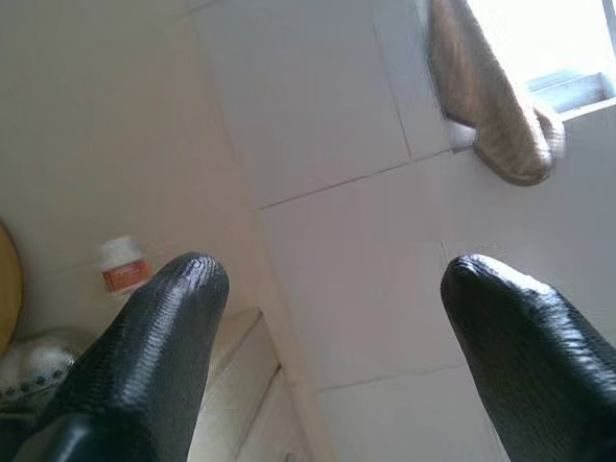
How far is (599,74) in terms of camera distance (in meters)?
0.49

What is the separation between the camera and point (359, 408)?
0.54 m

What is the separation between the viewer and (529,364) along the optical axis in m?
0.07

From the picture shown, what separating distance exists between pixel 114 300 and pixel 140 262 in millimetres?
51

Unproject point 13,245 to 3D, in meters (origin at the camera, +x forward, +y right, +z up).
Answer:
(0.566, -0.396, -0.020)

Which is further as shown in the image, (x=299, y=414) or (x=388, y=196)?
(x=299, y=414)

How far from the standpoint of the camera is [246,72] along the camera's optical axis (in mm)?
490

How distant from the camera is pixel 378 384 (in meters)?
0.53

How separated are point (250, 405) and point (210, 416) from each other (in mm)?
81

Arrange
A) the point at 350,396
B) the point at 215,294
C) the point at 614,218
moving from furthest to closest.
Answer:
the point at 350,396 → the point at 614,218 → the point at 215,294

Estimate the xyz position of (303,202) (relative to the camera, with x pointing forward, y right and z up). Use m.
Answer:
(0.503, -0.006, 0.034)

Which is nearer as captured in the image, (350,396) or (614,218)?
(614,218)

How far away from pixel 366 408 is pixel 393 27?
452 millimetres

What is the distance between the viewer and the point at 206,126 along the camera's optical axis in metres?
0.51

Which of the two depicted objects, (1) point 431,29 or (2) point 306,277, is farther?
(2) point 306,277

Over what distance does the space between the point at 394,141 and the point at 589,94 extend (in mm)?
248

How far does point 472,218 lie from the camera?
1.536ft

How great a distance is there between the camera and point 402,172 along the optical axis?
47.3 centimetres

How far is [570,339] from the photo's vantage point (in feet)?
0.21

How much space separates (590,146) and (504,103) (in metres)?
0.11

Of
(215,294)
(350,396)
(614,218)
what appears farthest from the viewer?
(350,396)

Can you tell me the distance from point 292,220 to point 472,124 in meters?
0.23

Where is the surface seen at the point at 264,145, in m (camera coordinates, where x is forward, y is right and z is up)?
(0.499, -0.051, 0.102)
